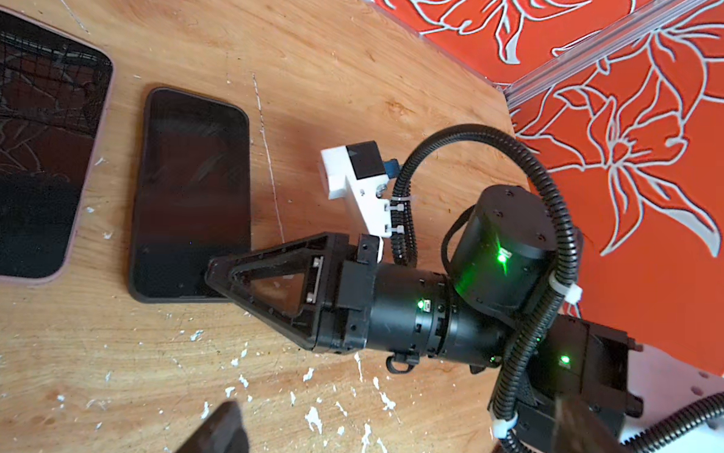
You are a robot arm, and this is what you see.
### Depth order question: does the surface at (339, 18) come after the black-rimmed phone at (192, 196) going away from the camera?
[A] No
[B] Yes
B

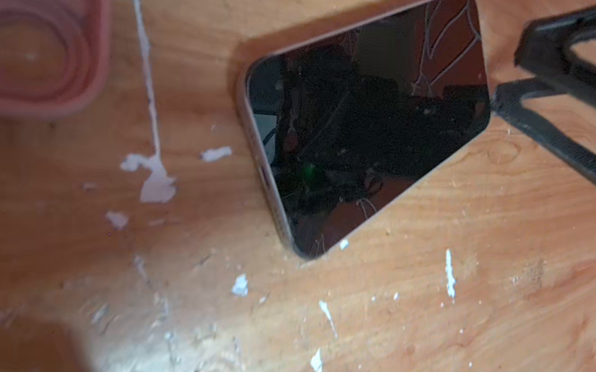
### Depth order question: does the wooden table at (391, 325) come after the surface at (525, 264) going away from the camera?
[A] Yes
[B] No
B

